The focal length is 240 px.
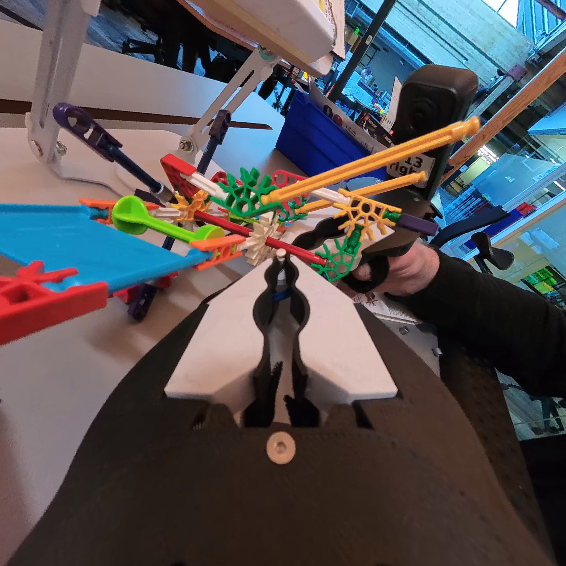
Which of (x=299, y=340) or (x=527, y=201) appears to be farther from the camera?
(x=527, y=201)

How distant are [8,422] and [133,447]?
107 millimetres

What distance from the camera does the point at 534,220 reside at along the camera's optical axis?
3.100 metres

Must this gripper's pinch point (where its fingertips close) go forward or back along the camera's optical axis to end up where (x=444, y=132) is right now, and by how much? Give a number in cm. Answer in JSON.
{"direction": "back", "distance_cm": 4.5}

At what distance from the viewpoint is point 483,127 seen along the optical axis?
2972 mm

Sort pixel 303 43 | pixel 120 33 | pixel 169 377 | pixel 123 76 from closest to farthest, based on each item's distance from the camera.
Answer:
pixel 169 377 → pixel 303 43 → pixel 123 76 → pixel 120 33

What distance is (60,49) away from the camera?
0.394 feet

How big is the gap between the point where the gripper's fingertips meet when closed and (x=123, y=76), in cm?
41.2

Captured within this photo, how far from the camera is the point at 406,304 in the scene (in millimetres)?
351

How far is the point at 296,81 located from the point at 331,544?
3.425m

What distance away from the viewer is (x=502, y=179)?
458.1 centimetres

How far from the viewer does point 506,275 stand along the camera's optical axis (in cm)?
327.0

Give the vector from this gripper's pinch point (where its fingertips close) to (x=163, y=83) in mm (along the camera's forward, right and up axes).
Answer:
(246, -200, 319)

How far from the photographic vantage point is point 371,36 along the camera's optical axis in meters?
1.144

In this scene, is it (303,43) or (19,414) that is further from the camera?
(303,43)

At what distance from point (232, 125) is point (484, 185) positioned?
6402 millimetres

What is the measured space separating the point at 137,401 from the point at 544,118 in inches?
300.17

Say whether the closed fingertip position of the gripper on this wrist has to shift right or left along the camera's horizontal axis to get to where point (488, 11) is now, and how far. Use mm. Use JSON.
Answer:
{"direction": "right", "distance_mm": 3722}

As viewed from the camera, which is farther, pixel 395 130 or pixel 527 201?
pixel 527 201

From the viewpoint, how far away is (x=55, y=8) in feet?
0.363

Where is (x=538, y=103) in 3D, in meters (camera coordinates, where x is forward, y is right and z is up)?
(4.680, 5.040, 3.547)

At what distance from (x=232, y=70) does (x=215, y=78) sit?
0.180 metres

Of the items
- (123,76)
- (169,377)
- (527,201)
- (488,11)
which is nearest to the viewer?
(169,377)

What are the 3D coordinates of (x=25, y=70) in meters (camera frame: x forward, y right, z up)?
(0.245, -0.266, 0.219)

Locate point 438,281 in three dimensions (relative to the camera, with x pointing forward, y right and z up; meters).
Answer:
(0.293, 0.191, 0.002)

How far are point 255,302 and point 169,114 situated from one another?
390mm

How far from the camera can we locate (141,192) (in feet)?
0.458
